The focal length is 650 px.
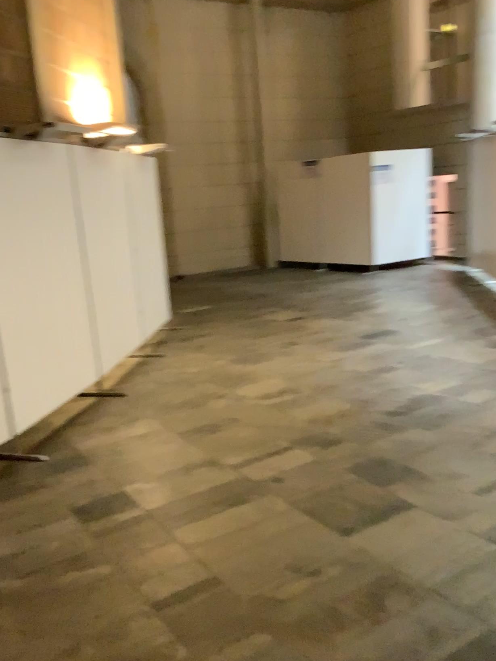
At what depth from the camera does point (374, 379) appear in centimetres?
498

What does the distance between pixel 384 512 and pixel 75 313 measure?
2759mm

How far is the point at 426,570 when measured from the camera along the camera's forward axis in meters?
2.57

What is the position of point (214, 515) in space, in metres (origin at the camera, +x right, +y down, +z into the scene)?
(-0.16, 0.90, 3.12)

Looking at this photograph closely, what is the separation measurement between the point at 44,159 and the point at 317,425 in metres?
2.54

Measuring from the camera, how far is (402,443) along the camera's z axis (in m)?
3.83

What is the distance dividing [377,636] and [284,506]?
1.01 meters

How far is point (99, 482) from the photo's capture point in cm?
357

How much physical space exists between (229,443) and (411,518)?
4.46 ft

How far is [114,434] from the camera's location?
4274 millimetres

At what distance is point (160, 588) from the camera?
2.56 m

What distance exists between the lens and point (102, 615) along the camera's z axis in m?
2.41

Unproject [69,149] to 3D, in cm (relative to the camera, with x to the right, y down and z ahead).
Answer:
(-129, -130, 468)

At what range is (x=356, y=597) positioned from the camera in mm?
2427

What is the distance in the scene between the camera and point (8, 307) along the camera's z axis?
395cm

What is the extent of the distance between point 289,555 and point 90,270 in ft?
9.83

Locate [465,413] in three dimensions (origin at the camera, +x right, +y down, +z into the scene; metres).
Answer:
(1.41, 0.54, 4.22)
